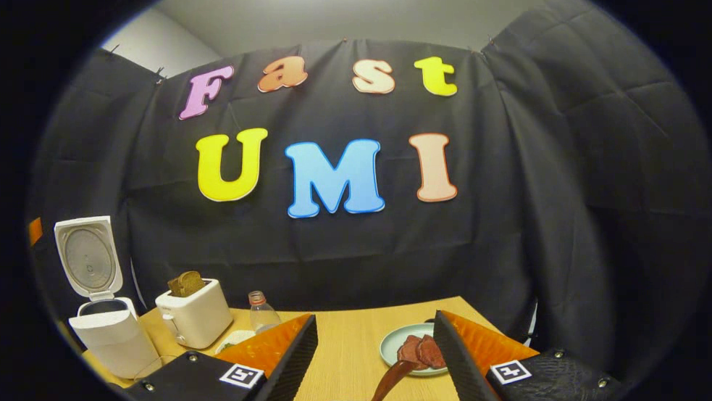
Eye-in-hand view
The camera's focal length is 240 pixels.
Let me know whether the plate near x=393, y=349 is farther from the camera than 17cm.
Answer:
Yep.
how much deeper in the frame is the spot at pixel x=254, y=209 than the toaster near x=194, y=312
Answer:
Just about 42.7cm.
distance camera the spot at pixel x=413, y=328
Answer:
49.3cm, roughly.
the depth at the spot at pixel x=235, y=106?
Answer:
It's about 87.7cm away.
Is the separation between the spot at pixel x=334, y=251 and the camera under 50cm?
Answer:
Nope.
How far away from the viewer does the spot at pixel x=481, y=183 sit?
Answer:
Maybe 83.1cm.
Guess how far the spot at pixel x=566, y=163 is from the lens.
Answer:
It's roughly 59.2cm from the lens.
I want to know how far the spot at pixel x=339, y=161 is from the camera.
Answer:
Looks like 87.3cm.
